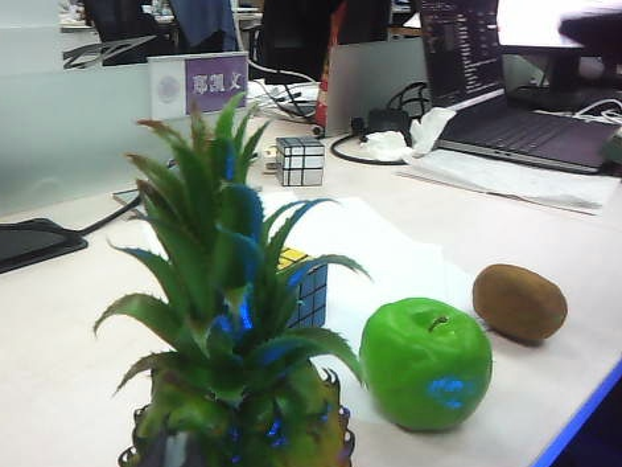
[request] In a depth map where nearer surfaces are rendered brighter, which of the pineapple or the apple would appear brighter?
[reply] the pineapple
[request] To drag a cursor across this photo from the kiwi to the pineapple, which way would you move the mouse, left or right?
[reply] left
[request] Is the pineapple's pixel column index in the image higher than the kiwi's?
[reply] no
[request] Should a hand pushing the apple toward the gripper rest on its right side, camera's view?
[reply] yes
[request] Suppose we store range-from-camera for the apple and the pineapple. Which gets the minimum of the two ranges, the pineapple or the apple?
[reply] the pineapple
